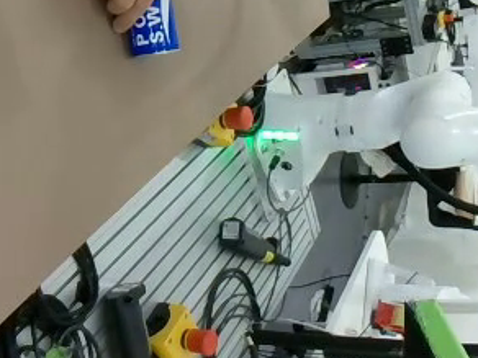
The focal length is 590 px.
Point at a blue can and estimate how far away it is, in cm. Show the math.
Position in the image: (153, 35)
Edges: (136, 23), (174, 16)
Size in pixels = √((174 − 136)² + (23 − 16)²) = 39 px
True size ≈ 4.4 cm
Depth = focal length × true size ÷ size in pixels = 590 × 4.4 ÷ 39 = 66.6 cm
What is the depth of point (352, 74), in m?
3.29
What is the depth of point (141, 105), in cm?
66.8
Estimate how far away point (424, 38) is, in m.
2.85
